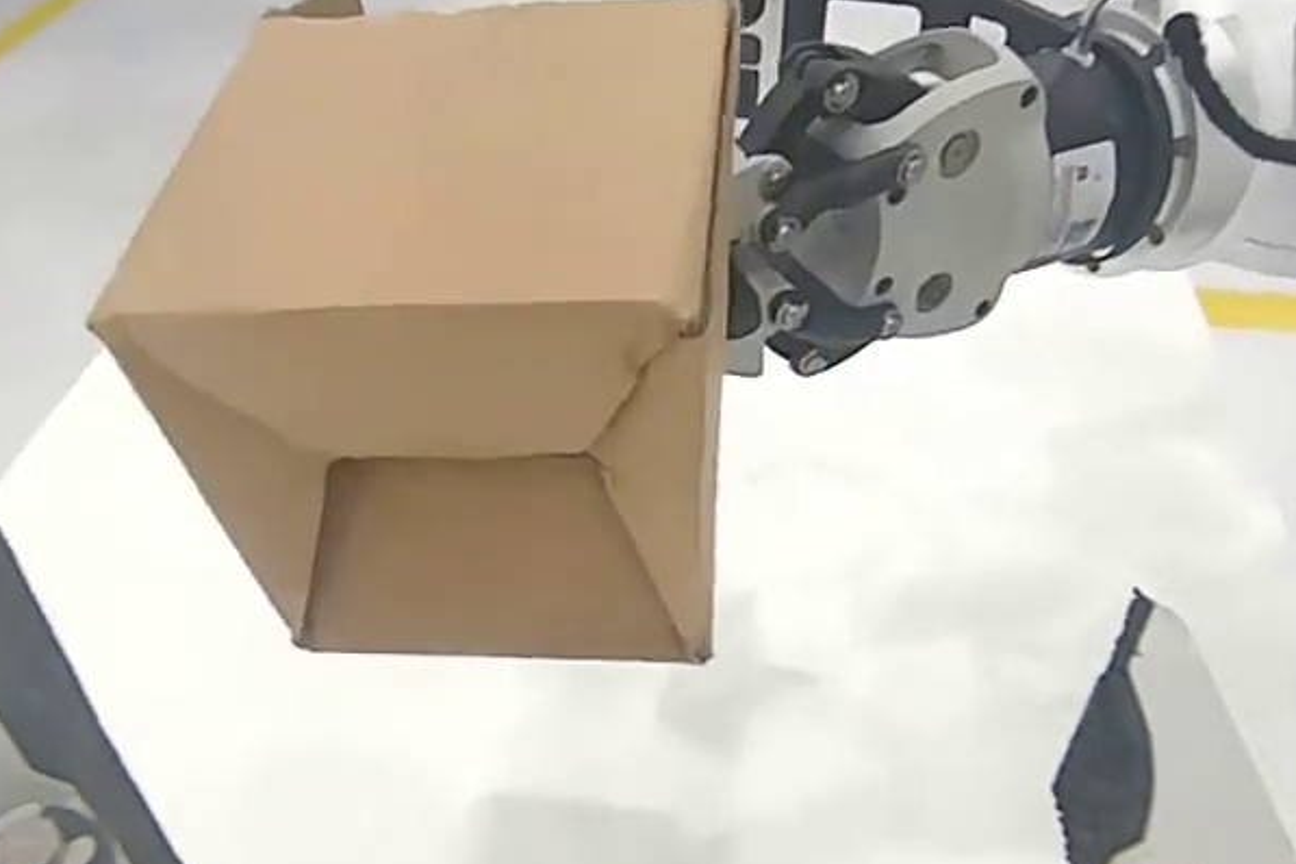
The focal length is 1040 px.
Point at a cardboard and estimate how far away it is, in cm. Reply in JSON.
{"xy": [415, 307], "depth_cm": 12.9}
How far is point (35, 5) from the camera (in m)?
2.538
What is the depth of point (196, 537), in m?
0.463
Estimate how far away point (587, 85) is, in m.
0.150
